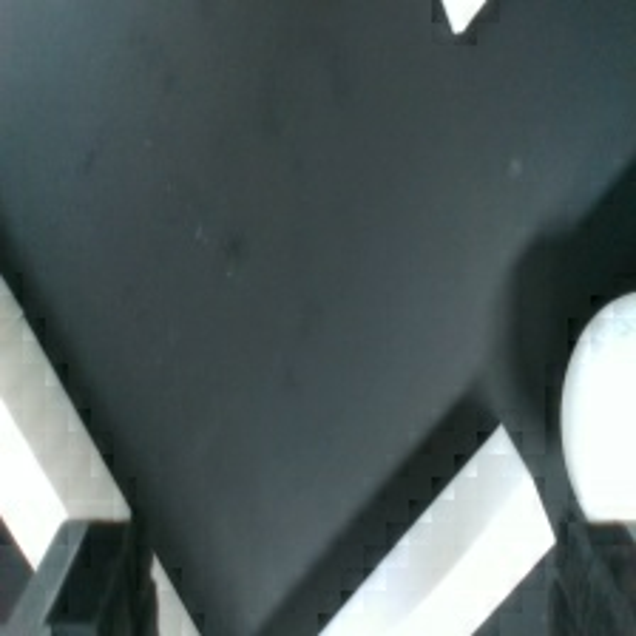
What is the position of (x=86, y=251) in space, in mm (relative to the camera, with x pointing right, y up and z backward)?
(-98, 14, -187)

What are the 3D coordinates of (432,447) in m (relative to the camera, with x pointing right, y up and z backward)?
(0.051, -0.035, -0.209)

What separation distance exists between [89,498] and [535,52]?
20.9cm

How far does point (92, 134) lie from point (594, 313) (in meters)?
0.219

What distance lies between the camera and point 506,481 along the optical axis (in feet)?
0.617

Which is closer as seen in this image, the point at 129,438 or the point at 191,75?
the point at 191,75

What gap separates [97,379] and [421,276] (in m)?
0.143

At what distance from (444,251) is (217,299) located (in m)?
0.099

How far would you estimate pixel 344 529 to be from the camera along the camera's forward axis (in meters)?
0.214

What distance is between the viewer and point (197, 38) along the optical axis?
176 mm

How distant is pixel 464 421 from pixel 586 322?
59 mm

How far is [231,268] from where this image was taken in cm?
19.1

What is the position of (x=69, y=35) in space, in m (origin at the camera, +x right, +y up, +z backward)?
(-0.098, 0.060, -0.174)

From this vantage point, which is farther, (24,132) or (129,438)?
(129,438)

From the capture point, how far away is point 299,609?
22.0 centimetres

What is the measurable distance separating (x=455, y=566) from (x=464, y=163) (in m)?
0.094

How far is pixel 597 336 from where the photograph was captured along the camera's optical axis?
172 mm

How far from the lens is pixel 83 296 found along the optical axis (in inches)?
7.48

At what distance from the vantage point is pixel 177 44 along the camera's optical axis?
0.577ft

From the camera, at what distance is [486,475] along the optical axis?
197mm
